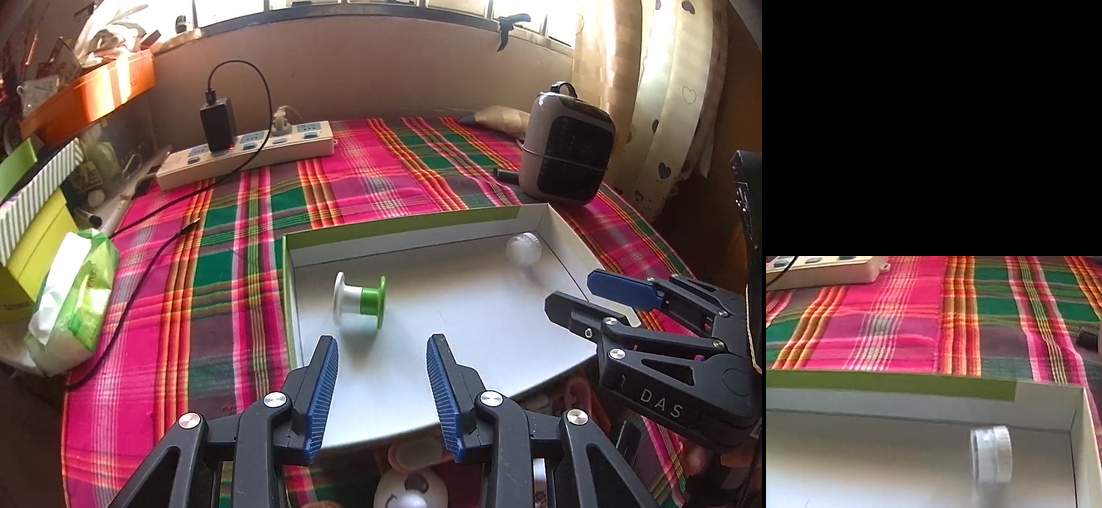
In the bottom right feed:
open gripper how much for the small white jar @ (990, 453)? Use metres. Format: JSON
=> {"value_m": 0.019}
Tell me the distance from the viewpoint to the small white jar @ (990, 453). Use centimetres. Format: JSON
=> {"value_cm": 17.5}
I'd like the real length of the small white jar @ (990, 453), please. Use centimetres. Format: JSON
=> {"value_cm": 2.7}
